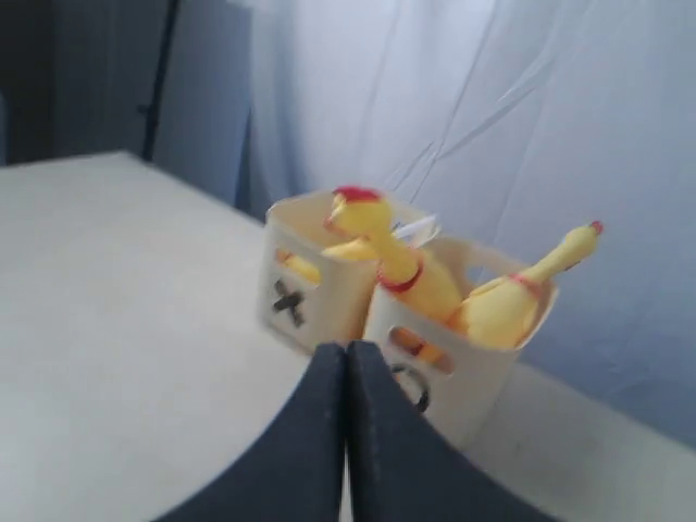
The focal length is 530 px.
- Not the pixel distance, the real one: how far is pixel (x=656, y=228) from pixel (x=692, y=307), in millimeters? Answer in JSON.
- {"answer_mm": 122}
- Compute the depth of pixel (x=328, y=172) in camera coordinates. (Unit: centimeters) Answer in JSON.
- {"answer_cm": 109.8}
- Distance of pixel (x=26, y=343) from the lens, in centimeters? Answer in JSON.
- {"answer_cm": 60.2}
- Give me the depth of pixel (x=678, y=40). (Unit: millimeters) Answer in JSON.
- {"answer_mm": 708}
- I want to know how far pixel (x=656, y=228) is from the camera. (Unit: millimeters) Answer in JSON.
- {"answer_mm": 774}
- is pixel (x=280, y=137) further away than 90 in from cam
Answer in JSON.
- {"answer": false}
